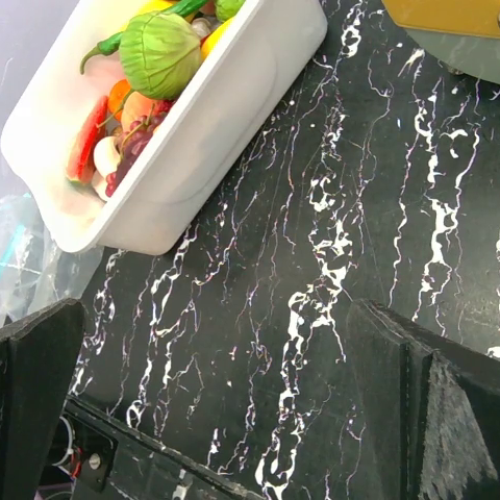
The white rectangular plastic bin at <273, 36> within 0.2 meters of the fingers' ends? Answer yes or no.

no

Sideways adjustment for the round green toy cabbage at <159, 49> (m)? Number only. Count right as positive.

-0.072

From the tips of the fingers, how far forward along the approach axis is the round green toy cabbage at <159, 49> (m)? Number only.

0.410

